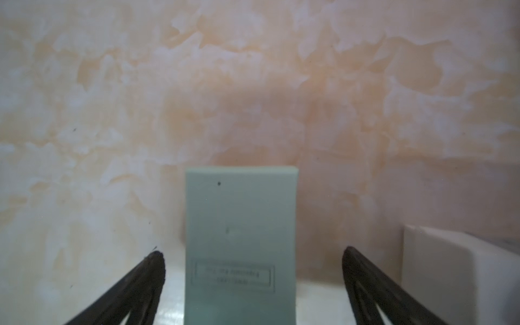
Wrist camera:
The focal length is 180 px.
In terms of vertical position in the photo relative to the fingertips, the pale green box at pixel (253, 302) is further down.
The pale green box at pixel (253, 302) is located 2cm from the end effector's fingertips.
